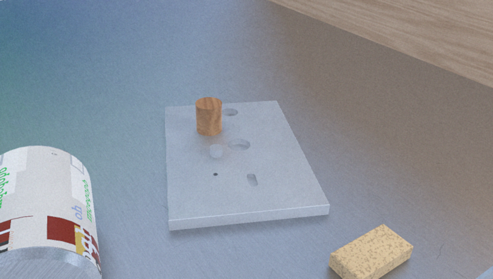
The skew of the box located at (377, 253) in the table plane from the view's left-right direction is 35°.
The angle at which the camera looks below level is 32°.
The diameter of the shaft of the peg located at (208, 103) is 3 centimetres.
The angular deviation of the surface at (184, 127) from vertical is 90°.
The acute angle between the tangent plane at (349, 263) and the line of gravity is 89°.
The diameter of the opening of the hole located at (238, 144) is 2 centimetres.
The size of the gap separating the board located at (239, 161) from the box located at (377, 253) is 4 centimetres.
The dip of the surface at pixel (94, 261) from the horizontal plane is 72°.
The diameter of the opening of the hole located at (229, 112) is 2 centimetres.
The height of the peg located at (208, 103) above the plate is 3 centimetres.
